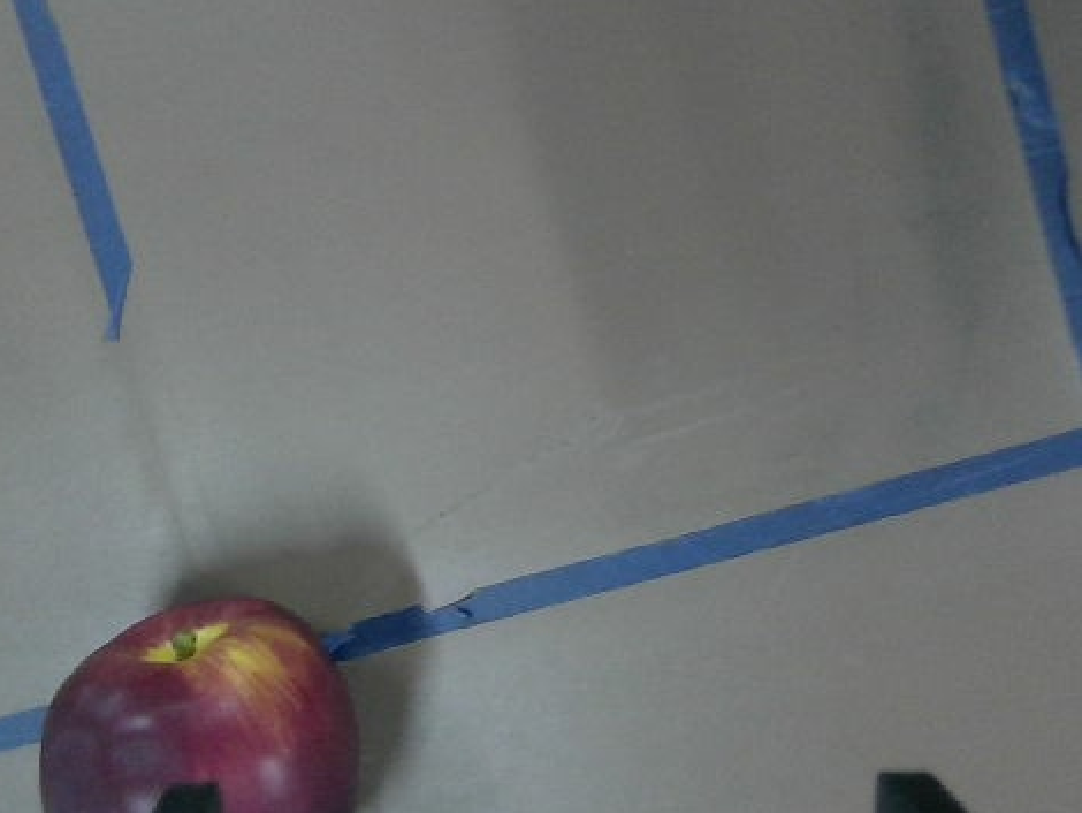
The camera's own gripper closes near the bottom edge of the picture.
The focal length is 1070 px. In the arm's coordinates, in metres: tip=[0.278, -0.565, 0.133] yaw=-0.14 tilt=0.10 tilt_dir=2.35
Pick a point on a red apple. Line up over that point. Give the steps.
Red apple: pixel (219, 692)
Where the gripper would land: (545, 601)
Gap right in the image ≈ -0.074 m
Gap up in the image ≈ -0.007 m
Image right, in the arm's axes = (cos(yaw), sin(yaw)) = (cos(-0.14), sin(-0.14)) = (0.990, -0.140)
Image up, in the arm's axes = (-sin(yaw), cos(yaw)) = (0.140, 0.990)
Move = gap right × image right + gap up × image up = -0.074 × (0.990, -0.140) + (-0.007) × (0.140, 0.990) = (-0.074, 0.003) m
Goal = tip + move = (0.278, -0.565) + (-0.074, 0.003) = (0.204, -0.562) m
Distance to move = √((-0.074)² + 0.003²) = 0.074 m
Lined up before the move (within 0.02 m)? 0.074 ≥ 0.02, so no
